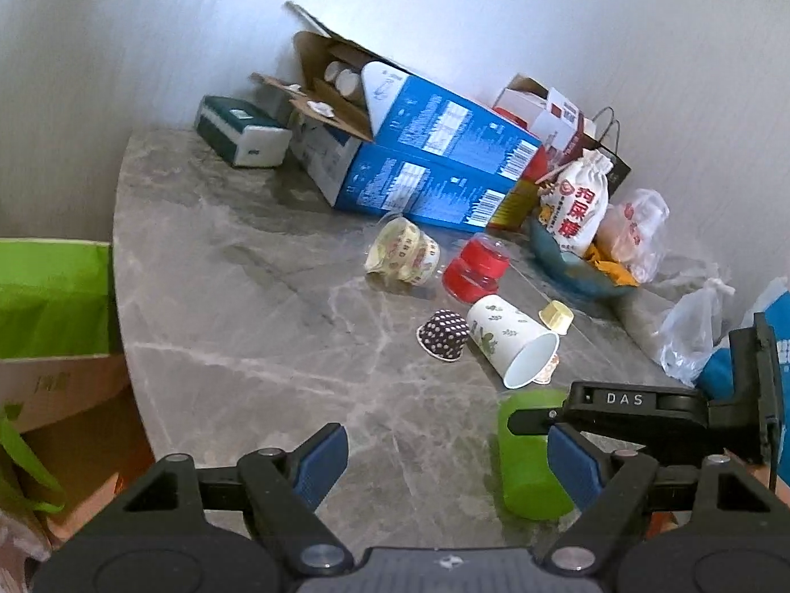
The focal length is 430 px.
> Roughly how long would you say the white paper cup at (514, 342) is (cm)? Format: JSON
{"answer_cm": 9.2}
> need width of the white paper cup at (514, 342)
Report lengths in cm. Format: JSON
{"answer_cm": 5.8}
> The green plastic cup at (533, 493) and the red-lidded jar at (486, 255): which one is nearer to the camera? Format: JSON
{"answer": "green plastic cup"}
